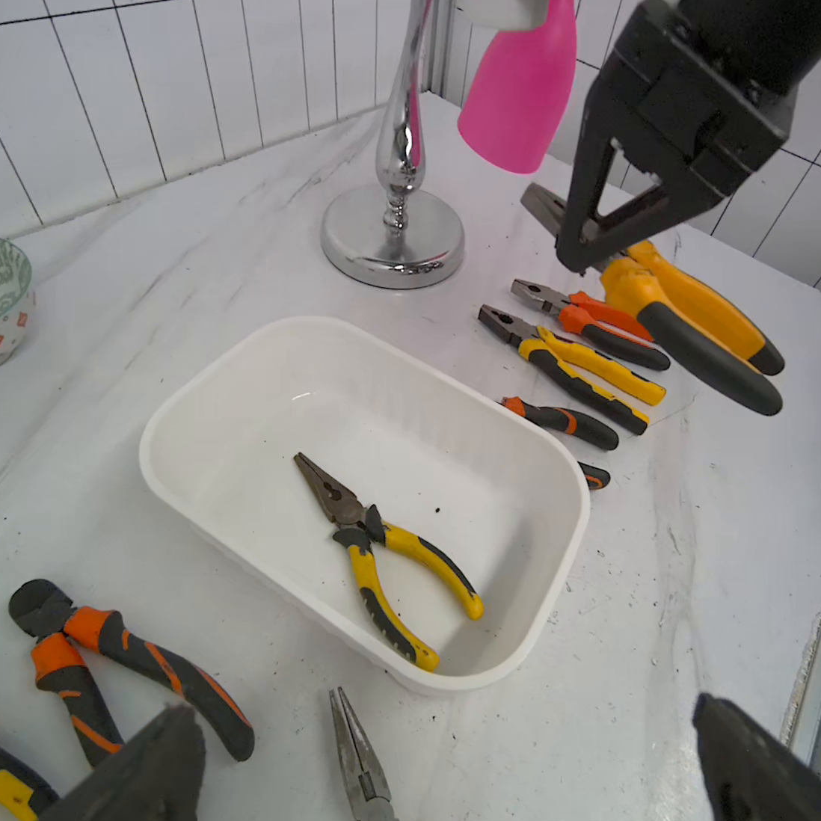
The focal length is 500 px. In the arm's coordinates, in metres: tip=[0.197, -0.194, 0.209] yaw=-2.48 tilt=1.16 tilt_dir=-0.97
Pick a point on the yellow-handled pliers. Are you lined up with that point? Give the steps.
Yellow-handled pliers: pixel (357, 520)
Going straight down, the gripper lands at: (385, 812)
Gap right in the image ≈ -0.025 m
Gap up in the image ≈ 0.141 m
Image right, in the arm's axes = (cos(yaw), sin(yaw)) = (cos(-2.48), sin(-2.48)) = (-0.789, -0.614)
Image up, in the arm's axes = (-sin(yaw), cos(yaw)) = (0.614, -0.789)
Move = gap right × image right + gap up × image up = -0.025 × (-0.789, -0.614) + 0.141 × (0.614, -0.789) = (0.106, -0.096) m
New position = tip + move = (0.197, -0.194) + (0.106, -0.096) = (0.303, -0.290) m
Length of the move = √(0.106² + (-0.096)²) = 0.143 m
Lined up (within 0.02 m)? 0.143 ≥ 0.02, so no
